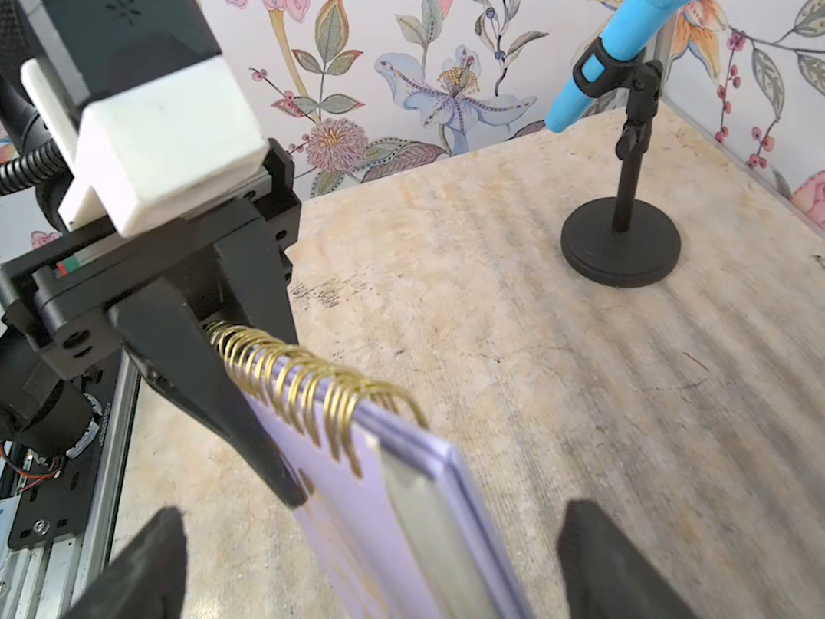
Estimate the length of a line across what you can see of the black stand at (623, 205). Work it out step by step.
Physical size ≈ 20.1 cm
Endpoints: (617, 286), (636, 57)
Size in pixels = √((636 - 617)² + (286 - 57)²) = 230 px
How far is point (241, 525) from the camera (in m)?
0.443
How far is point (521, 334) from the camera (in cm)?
50.5
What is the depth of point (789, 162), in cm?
55.9
